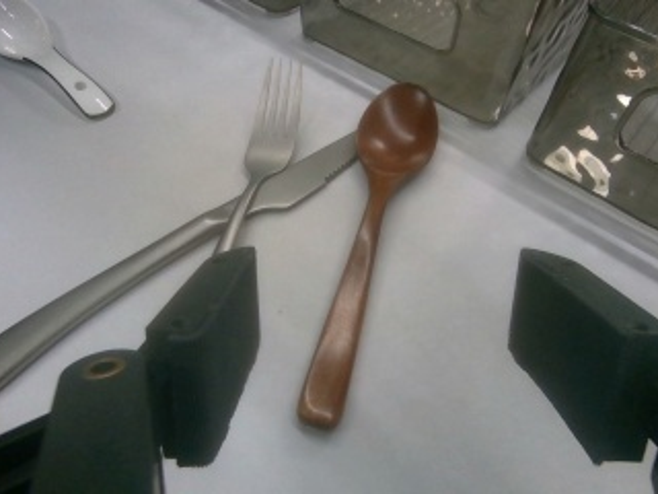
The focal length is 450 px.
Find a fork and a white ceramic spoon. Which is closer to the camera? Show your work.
Fork: pixel (276, 116), depth: about 25.0 cm
White ceramic spoon: pixel (5, 23), depth: about 27.6 cm
Depths: 25.0 < 27.6
Closer: fork
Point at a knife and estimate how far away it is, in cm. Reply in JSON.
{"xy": [17, 346], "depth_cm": 16.4}
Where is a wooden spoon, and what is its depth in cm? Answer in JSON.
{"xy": [397, 128], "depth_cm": 22.1}
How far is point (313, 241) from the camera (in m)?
0.20
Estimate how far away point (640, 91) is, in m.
0.17
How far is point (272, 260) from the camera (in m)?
0.20
